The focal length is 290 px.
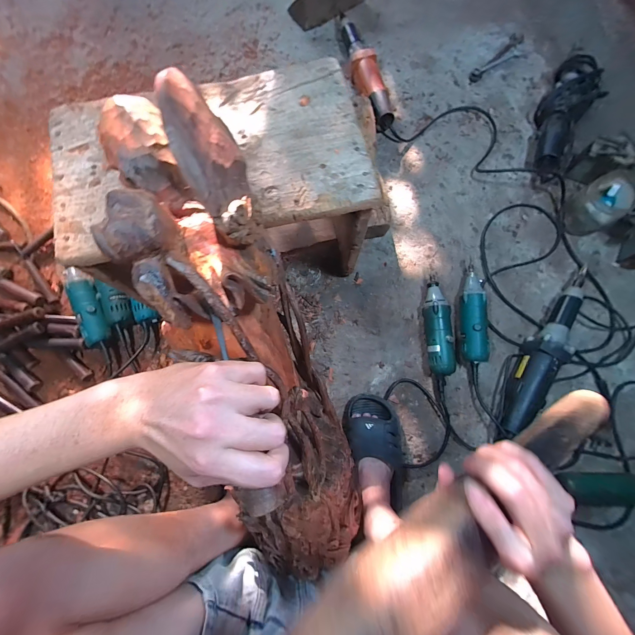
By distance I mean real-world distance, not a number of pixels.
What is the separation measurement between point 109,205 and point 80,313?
51.1 centimetres

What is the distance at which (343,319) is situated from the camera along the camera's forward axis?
2.162 ft

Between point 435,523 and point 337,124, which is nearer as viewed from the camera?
point 435,523

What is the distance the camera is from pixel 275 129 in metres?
0.408

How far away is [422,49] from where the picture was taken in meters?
0.798

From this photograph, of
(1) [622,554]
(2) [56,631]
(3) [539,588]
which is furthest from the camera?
(1) [622,554]

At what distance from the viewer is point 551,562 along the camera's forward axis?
213 mm

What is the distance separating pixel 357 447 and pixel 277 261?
0.382 metres

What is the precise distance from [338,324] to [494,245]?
0.403m

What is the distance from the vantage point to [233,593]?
1.156 ft

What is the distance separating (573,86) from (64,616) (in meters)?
1.120

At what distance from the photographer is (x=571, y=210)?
0.656m

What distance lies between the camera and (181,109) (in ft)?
0.699

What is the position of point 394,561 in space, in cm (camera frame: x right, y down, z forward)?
(5.1, 16.1, 19.4)

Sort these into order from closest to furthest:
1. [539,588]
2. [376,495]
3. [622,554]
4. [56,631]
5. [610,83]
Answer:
[56,631] < [539,588] < [376,495] < [622,554] < [610,83]

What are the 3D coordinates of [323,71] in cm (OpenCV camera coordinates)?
(0.9, -35.7, 42.6)

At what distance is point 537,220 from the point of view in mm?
693

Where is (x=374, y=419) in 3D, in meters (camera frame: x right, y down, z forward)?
(0.114, 0.204, 0.583)

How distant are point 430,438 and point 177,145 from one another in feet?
2.140

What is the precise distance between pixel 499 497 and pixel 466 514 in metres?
0.033

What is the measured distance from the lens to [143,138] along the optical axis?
24.1 cm

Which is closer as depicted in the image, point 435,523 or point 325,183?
point 435,523

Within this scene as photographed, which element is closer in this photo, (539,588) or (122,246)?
(122,246)
